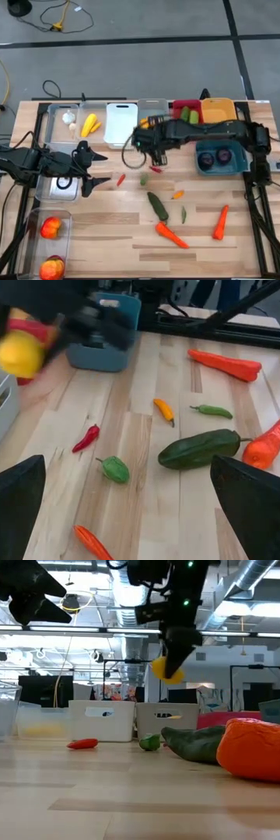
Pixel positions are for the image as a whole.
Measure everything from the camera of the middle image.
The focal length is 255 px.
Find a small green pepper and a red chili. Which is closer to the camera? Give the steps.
Small green pepper: pixel (115, 469), depth ≈ 32.1 cm
Red chili: pixel (86, 438), depth ≈ 37.0 cm
Depths: 32.1 < 37.0
Answer: small green pepper
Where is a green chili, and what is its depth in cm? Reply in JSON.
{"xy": [212, 411], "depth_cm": 42.3}
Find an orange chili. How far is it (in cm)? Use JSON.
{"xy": [165, 410], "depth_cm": 41.5}
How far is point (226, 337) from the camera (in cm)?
59.9
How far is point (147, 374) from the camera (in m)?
0.50
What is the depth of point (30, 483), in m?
0.09
